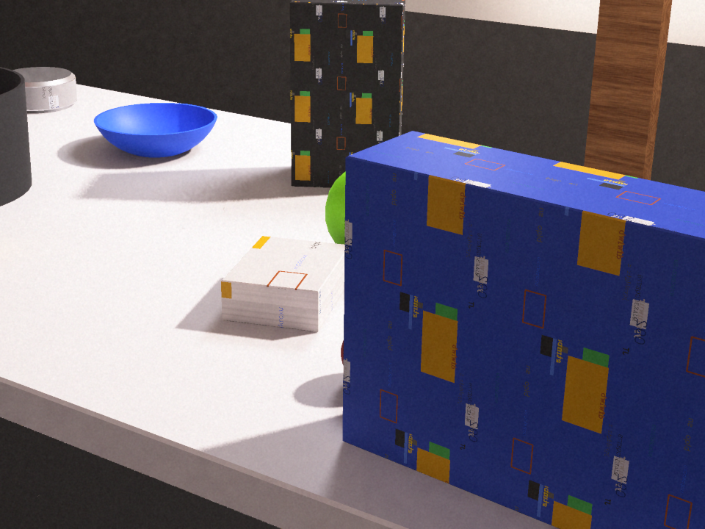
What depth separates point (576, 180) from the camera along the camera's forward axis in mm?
527

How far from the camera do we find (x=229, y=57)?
465.5 cm

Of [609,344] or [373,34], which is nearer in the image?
[609,344]

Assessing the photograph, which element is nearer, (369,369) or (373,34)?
(369,369)

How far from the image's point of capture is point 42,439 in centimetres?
189.2

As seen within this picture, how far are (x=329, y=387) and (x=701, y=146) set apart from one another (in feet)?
10.22

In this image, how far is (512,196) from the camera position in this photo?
1.663 feet

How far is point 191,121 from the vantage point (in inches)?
45.56

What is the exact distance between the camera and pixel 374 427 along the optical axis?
1.978ft

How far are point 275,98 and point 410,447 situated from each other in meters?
3.53

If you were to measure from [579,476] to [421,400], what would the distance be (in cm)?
9.0

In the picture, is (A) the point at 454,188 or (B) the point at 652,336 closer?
(B) the point at 652,336

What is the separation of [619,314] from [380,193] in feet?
0.43

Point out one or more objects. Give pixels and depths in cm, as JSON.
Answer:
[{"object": "bowl", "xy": [156, 124], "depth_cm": 116.3}]

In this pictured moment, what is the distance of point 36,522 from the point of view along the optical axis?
5.506ft

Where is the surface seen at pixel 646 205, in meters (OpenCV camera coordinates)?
(0.130, -0.026, 0.496)

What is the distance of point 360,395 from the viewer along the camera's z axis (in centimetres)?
60.2

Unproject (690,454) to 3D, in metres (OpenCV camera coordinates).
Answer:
(0.149, 0.084, 0.493)
